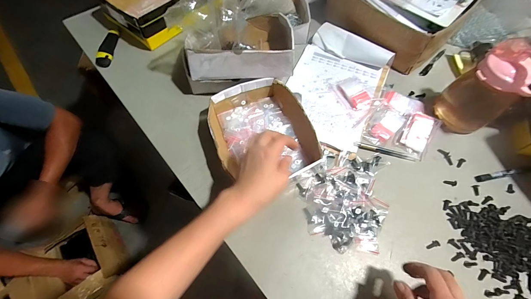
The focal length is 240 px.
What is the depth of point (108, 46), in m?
0.652
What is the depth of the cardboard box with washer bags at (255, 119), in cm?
52.0
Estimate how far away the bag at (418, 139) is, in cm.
55.5
